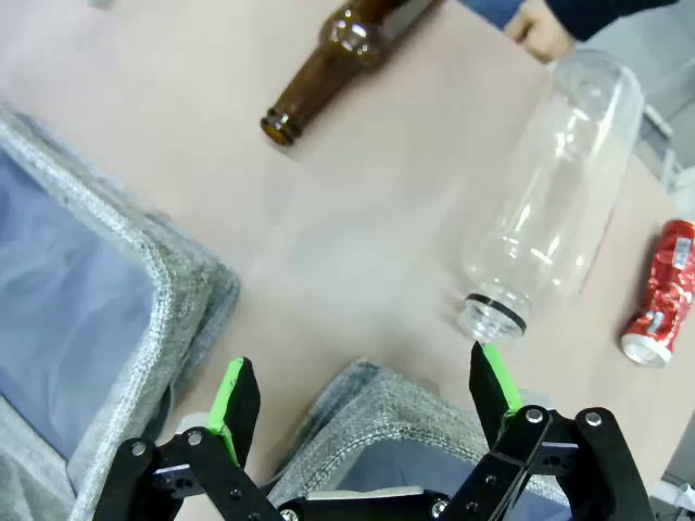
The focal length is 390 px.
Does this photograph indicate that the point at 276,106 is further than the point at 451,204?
No

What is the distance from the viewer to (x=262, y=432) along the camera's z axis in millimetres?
240

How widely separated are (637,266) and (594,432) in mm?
285

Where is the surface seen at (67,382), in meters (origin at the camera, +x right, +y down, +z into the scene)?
(-0.196, 0.079, 0.220)

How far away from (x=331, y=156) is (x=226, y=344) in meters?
0.143

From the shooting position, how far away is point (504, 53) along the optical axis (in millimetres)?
290

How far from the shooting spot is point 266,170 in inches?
10.07

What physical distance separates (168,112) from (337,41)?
5.09 inches

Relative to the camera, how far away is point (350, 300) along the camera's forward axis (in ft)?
0.836

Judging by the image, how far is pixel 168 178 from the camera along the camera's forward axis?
24.7cm

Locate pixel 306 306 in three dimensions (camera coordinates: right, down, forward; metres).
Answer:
(-0.026, 0.024, 0.251)

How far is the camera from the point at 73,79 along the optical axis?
24.3cm

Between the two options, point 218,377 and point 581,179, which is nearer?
point 218,377

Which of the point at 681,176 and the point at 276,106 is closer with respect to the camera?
the point at 276,106

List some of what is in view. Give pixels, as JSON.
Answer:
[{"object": "clear uncapped bottle", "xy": [559, 185]}]

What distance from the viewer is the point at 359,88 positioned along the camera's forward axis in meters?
0.269

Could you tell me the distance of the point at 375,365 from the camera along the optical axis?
25.0 cm

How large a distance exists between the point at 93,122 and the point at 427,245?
0.266m
